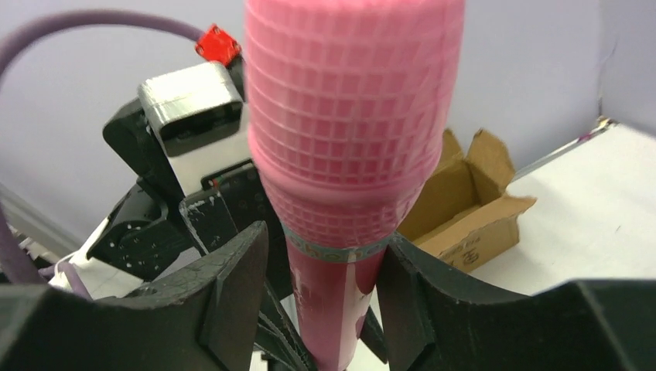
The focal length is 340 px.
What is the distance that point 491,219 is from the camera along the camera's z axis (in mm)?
474

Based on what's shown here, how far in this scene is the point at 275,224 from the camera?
0.204 m

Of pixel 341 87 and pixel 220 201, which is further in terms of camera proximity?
pixel 220 201

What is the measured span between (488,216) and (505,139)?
0.984 feet

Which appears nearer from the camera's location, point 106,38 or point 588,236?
point 106,38

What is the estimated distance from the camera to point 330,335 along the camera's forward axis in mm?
143

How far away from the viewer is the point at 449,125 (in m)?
0.659

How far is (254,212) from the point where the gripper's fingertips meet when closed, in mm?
58

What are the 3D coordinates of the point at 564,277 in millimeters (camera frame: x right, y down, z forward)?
(378, 147, 526)

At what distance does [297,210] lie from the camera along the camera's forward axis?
83mm

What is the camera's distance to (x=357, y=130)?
0.210 feet

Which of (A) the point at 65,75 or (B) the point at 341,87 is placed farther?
(A) the point at 65,75

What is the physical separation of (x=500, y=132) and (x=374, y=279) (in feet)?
2.253

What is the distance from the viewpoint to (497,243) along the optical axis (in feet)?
1.916

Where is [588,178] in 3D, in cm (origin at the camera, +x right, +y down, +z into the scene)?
(49.8, -1.2, 62.9)

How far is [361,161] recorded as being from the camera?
6.9 cm

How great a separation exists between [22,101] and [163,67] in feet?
0.686

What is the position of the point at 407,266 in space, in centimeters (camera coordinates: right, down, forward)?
(2.2, 2.2, 9.2)

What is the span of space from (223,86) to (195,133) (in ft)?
0.099

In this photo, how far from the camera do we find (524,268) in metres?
0.566

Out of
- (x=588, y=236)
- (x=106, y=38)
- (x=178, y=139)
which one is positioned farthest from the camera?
(x=588, y=236)

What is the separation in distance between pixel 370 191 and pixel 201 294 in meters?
0.042

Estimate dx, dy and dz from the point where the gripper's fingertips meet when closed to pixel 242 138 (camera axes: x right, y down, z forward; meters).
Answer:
(-0.044, -0.044, 0.041)

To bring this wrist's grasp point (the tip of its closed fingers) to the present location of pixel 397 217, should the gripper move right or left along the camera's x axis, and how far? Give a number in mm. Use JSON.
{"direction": "right", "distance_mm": 22}

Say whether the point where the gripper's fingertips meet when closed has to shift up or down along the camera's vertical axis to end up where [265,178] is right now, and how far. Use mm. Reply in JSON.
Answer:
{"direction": "up", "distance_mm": 20}

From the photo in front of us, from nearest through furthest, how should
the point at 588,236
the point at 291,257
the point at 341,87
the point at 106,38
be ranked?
the point at 341,87
the point at 291,257
the point at 106,38
the point at 588,236

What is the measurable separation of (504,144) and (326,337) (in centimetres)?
51.0
